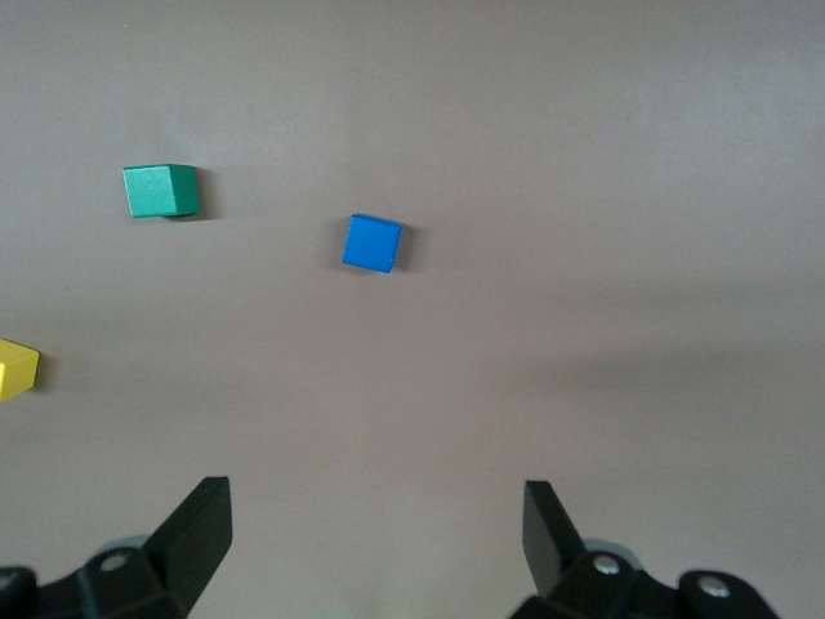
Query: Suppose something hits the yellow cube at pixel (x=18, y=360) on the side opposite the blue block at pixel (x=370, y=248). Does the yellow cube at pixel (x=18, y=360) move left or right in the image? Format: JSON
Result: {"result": "right"}
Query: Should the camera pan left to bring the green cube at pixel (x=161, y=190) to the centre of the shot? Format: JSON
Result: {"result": "yes"}
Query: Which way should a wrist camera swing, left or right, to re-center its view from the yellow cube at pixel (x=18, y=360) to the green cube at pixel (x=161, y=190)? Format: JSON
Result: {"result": "right"}
